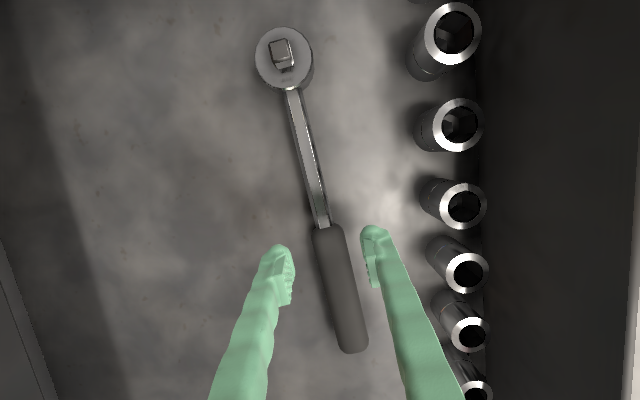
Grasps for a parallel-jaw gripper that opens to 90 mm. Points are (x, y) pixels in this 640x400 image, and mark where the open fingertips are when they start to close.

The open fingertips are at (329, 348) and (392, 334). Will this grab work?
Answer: No

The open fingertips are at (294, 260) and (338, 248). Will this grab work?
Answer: No

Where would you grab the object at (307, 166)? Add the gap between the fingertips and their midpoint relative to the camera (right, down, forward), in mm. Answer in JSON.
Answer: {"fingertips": [[297, 207], [343, 198]], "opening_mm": 37, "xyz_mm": [0, 3, 203]}

